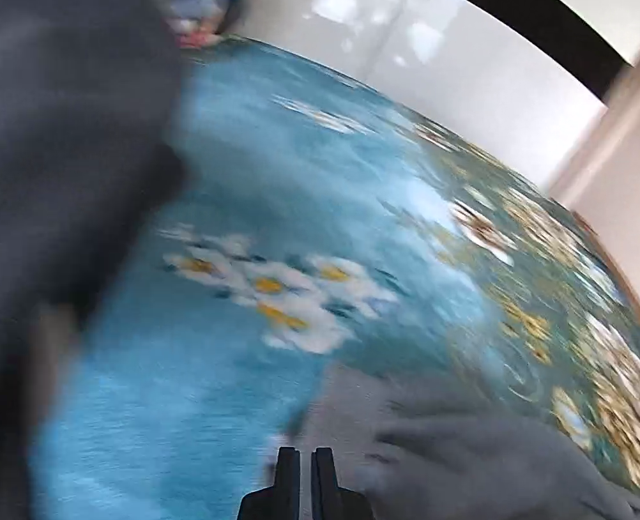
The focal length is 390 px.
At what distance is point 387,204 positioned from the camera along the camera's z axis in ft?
1.89

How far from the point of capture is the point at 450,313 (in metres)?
0.43

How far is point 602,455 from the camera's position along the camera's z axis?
0.35 metres

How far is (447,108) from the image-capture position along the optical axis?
1.60 metres

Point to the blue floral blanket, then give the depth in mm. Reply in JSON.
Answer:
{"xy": [267, 173], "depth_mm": 509}

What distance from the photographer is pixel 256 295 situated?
1.085 ft

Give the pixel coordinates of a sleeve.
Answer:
(516, 491)

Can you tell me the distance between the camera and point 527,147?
1639 millimetres

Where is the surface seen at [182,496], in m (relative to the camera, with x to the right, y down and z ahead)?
(-0.077, 0.127, 0.178)

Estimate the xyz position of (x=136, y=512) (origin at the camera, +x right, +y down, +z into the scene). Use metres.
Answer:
(-0.099, 0.129, 0.160)

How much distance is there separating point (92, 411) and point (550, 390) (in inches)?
18.69

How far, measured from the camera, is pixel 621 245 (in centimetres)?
229.0

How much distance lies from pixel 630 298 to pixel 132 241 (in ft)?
4.54

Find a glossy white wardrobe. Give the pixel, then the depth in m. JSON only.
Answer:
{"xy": [421, 32], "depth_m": 1.425}

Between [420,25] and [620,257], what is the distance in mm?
2129

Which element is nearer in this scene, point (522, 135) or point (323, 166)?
point (323, 166)

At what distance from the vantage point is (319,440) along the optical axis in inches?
9.34

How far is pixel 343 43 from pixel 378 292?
1.45 metres

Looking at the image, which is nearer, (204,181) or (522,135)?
(204,181)

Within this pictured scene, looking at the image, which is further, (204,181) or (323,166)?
(323,166)
